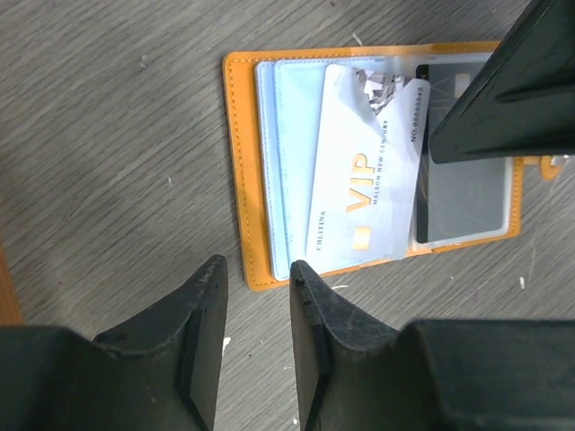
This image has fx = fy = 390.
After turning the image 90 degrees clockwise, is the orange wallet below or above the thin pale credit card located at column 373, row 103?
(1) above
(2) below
1
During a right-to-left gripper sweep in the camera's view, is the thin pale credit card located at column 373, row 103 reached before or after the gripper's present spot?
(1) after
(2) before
2
